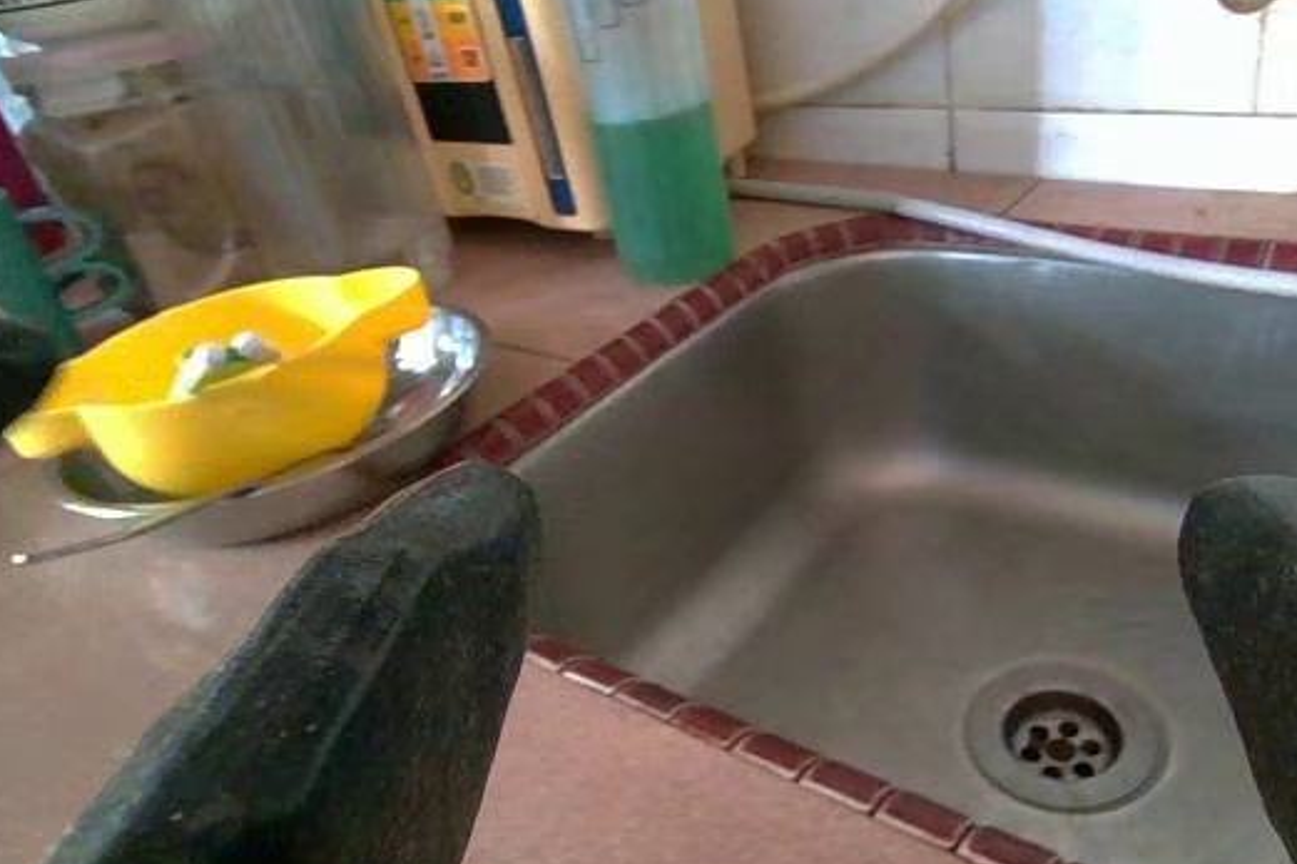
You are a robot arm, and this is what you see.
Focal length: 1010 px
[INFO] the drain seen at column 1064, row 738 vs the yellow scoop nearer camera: The yellow scoop.
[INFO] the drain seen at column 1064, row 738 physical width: 83 mm.
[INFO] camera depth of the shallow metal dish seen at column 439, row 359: 391 mm.
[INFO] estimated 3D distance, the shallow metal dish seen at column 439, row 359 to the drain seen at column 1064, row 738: 308 mm.
